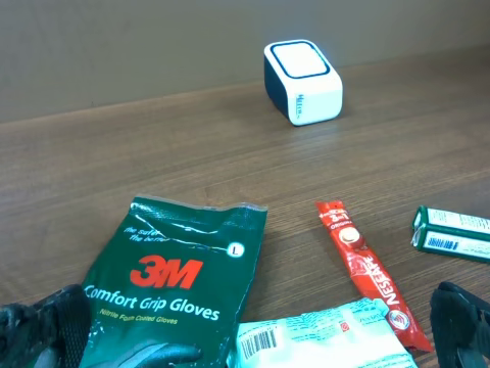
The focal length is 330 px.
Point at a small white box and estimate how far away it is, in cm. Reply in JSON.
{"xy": [300, 76], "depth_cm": 46.8}
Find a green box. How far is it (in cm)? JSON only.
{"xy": [452, 234], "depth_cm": 28.1}
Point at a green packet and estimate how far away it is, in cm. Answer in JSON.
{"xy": [166, 285], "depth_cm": 25.3}
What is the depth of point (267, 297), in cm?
26.7
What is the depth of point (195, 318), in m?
0.226
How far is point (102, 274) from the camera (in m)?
0.266
